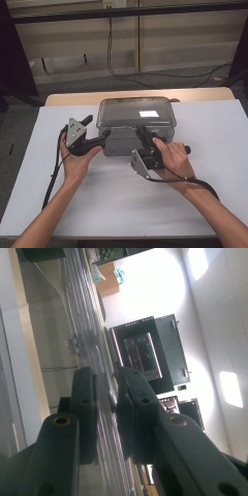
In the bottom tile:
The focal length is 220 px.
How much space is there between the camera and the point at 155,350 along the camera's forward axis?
179.9cm

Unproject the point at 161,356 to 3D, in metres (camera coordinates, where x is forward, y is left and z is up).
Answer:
(1.797, -0.279, 0.123)

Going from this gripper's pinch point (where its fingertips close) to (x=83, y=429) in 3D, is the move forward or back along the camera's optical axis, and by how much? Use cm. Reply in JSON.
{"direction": "back", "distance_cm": 3.7}

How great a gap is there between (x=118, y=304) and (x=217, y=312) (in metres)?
1.599

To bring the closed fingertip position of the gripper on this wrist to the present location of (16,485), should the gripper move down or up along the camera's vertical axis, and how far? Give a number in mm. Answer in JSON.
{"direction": "down", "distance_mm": 18}

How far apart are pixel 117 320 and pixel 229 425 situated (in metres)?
2.610

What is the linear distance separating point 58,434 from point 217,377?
4.339 metres

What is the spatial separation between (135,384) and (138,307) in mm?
4196

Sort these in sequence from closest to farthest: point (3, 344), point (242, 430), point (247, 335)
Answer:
point (3, 344), point (247, 335), point (242, 430)

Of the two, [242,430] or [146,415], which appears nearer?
[146,415]

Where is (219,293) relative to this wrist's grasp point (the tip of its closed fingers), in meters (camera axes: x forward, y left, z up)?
(3.353, -1.350, 1.141)

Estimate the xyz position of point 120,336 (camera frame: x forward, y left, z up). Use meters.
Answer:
(1.819, 0.036, 0.286)

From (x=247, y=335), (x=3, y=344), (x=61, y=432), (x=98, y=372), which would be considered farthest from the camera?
(x=247, y=335)

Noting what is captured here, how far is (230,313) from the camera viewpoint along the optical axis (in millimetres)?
3352

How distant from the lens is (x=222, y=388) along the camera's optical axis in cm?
401.7

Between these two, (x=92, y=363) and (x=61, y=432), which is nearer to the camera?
(x=61, y=432)

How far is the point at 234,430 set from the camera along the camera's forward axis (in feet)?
12.977

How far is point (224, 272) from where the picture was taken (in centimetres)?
324.8

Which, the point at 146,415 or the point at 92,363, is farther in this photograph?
the point at 92,363

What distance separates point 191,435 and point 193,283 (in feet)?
14.556

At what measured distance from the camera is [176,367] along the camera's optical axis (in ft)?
13.684

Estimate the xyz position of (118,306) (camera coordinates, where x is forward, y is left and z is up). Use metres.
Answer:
(4.106, 0.117, 1.191)

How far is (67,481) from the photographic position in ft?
0.158

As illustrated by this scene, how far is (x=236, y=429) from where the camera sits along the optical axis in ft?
12.812

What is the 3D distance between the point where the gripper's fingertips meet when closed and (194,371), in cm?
424.7

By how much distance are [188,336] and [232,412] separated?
1432mm

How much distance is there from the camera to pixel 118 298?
4103 mm
